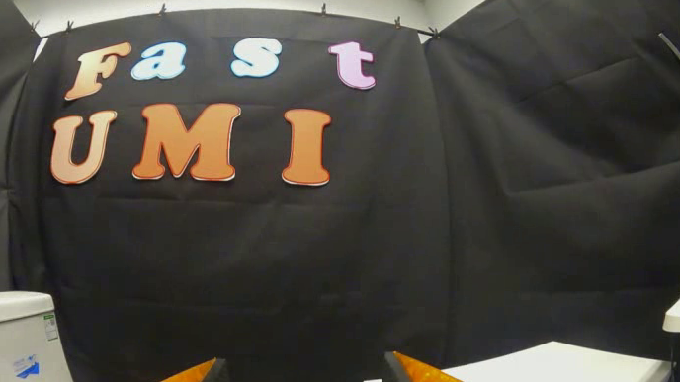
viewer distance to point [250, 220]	1143 mm.
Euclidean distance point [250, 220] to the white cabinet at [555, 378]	1105 mm.
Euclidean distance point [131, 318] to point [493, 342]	1423 mm.
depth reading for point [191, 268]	1048 mm.
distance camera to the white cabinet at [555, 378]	464 mm.
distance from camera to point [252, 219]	1146 mm.
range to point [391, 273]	1221 mm.
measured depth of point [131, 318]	950 mm.
